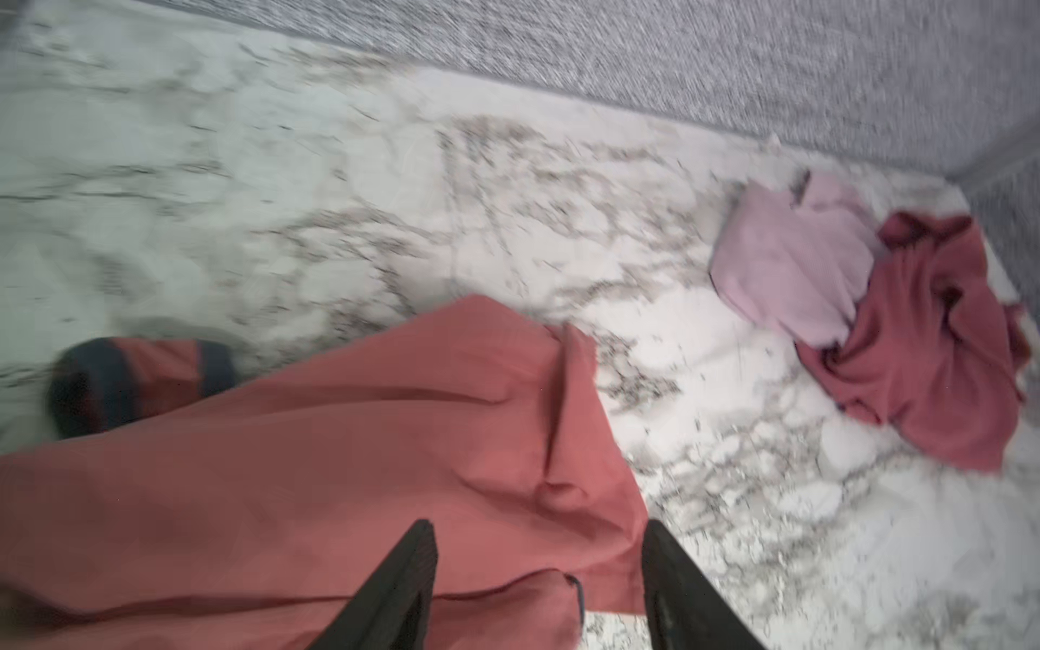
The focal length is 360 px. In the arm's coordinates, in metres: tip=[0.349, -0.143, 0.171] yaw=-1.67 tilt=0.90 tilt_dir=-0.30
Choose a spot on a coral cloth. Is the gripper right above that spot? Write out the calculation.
Coral cloth: pixel (933, 353)
Going straight down, the gripper lands at: (478, 522)
Error right in the image: about 0.409 m
Error up in the image: about 0.122 m
Image right, in the arm's axes = (cos(yaw), sin(yaw)) = (cos(-1.67), sin(-1.67)) = (-0.099, -0.995)
Image up, in the arm's axes = (-sin(yaw), cos(yaw)) = (0.995, -0.099)
Move = error right * image right + error up * image up = 0.409 * (-0.099, -0.995) + 0.122 * (0.995, -0.099) = (0.081, -0.419) m
Target = tip + move = (0.349, -0.143) + (0.081, -0.419) = (0.430, -0.562) m
Length of the move = sqrt(0.081^2 + (-0.419)^2) = 0.427 m
Lined up (within 0.02 m)? 0.427 >= 0.02, so no
